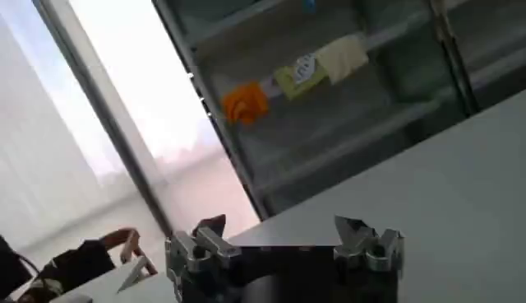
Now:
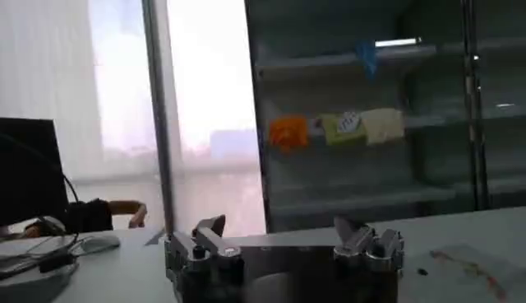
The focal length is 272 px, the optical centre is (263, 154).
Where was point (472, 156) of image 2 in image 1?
[446, 56]
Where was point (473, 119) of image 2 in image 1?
[437, 16]
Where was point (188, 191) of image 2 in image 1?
[175, 197]
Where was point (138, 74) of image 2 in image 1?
[72, 97]
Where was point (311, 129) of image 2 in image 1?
[268, 91]
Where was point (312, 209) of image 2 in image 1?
[299, 173]
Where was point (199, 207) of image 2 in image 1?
[192, 208]
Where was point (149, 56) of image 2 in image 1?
[75, 73]
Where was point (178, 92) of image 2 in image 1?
[122, 101]
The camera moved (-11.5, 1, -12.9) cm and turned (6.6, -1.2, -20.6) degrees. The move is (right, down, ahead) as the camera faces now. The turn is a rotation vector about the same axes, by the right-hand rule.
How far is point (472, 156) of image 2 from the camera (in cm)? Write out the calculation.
Same point in image 1: (446, 56)
Lens distortion: small
With the camera's turn undone = (446, 56) rotated by (-6.6, 1.2, 20.6) degrees = (468, 159)
Disparity in x = 468 - 472 = -4 px, too small to triangulate
Depth ≈ 119.6 cm
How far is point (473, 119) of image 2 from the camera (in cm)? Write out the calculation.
Same point in image 1: (437, 16)
Lens distortion: small
With the camera's turn undone = (437, 16) rotated by (-6.6, 1.2, 20.6) degrees = (470, 119)
Disparity in x = 470 - 473 = -3 px, too small to triangulate
Depth ≈ 117.4 cm
